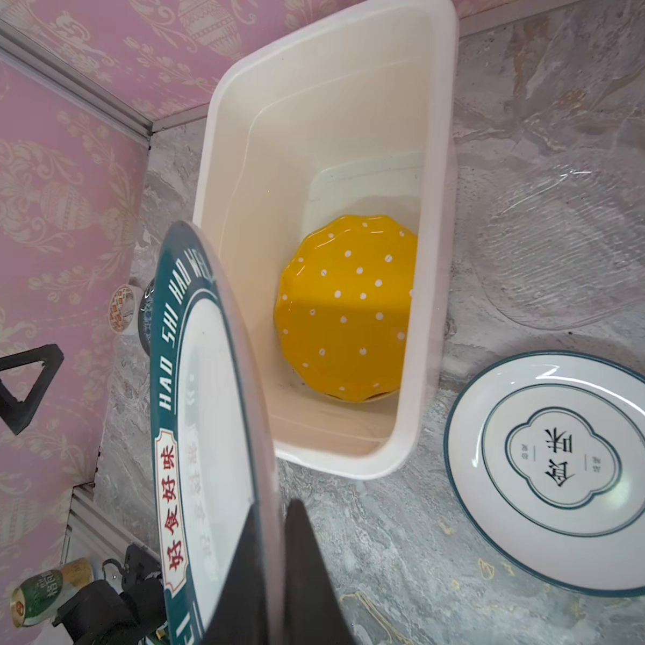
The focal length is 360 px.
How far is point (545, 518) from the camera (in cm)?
31.8
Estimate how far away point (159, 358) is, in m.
0.210
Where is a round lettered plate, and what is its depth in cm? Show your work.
Pixel: (584, 471)
Edge pixels: (537, 575), (632, 371)
Size in the image = sqrt((632 - 537)^2 + (575 - 371)^2) = 225 px
True size ≈ 17.8 cm
Distance = focal length * true size / size in the image = 360 * 17.8 / 225 = 28.5 cm
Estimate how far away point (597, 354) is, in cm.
31.5
